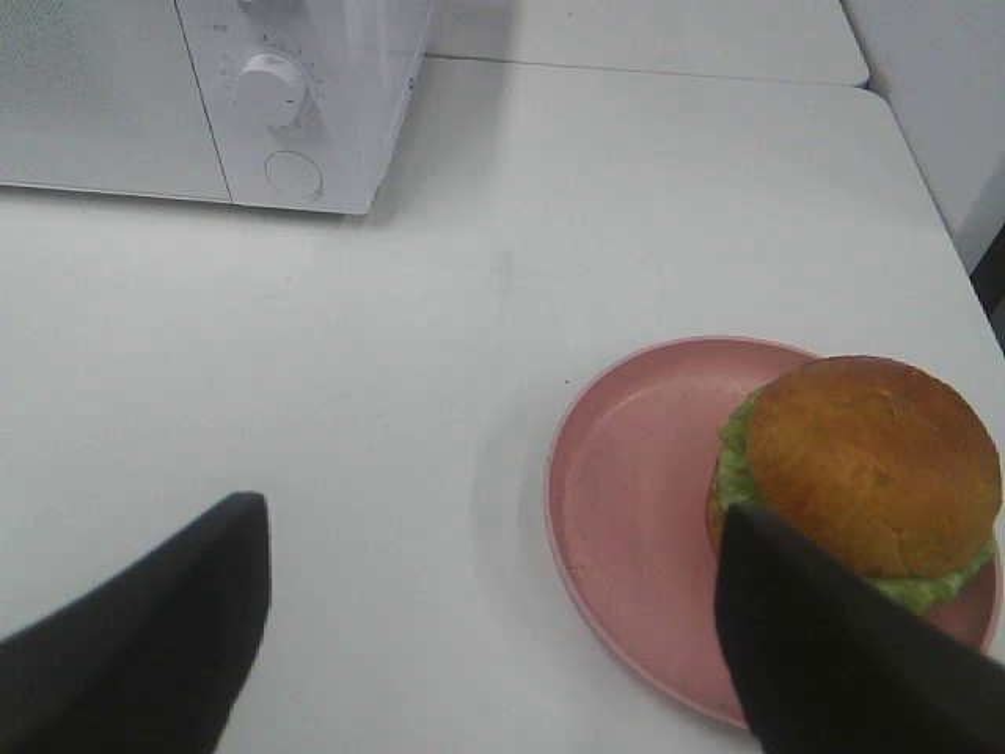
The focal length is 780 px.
Which edge of the photo, right or left, is the microwave at (259, 102) farther from? Answer: Right.
Sweeping the burger closer to the round button at (291, 172): fingers go on which side of the burger, left or right, in the camera view? Answer: Right.
In pixel coordinates, is x of the burger minus x of the round button at (291, 172) negative or positive? Answer: Positive.
Suppose the microwave at (259, 102) gets bumped leftward in the photo. Does that move it toward the centre? Answer: No.
